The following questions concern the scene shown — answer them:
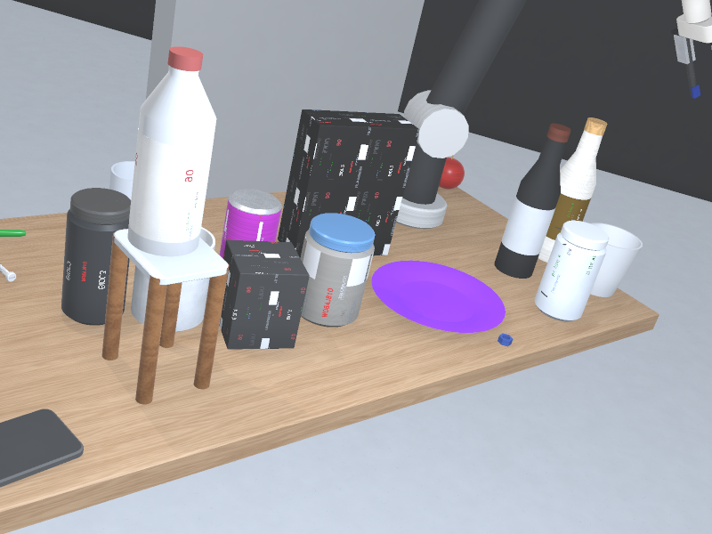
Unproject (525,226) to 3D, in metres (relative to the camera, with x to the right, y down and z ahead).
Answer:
(0.248, -0.059, 1.262)

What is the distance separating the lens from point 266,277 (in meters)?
0.94

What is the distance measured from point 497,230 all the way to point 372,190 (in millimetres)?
328

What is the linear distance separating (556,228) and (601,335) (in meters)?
0.21

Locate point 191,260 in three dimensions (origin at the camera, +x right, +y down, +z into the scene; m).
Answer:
(-0.159, -0.006, 0.836)

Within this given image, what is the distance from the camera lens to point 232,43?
90.57 inches

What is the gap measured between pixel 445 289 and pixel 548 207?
0.20 m

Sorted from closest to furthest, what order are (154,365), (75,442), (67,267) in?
(75,442) < (154,365) < (67,267)

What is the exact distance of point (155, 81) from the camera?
90.14 inches

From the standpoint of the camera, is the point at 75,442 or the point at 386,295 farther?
the point at 386,295

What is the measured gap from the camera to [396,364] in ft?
3.35

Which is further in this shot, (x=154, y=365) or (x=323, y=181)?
(x=323, y=181)

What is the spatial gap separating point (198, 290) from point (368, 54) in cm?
177.3

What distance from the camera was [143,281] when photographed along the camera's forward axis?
96.2 cm

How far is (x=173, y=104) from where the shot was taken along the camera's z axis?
0.77 metres

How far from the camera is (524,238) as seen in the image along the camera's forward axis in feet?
4.17

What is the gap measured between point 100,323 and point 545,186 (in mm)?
645

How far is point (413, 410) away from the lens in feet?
7.20

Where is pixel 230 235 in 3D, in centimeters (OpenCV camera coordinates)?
(-15.3, -3.8, 104.8)

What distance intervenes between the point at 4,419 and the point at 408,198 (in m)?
0.76

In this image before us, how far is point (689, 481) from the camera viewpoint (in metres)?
2.18

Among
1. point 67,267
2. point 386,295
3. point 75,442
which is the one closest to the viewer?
point 75,442

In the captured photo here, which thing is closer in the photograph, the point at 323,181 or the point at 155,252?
the point at 155,252
